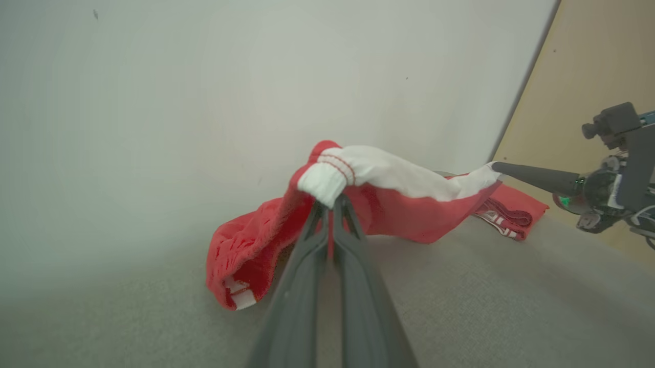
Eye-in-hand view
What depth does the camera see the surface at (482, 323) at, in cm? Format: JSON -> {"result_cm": 28.6}
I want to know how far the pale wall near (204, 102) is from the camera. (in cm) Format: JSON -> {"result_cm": 36.7}
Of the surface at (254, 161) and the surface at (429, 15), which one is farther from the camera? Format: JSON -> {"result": "surface at (429, 15)"}
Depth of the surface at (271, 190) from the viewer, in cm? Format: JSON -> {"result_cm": 51.0}
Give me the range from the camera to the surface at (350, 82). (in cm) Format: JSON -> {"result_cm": 52.1}
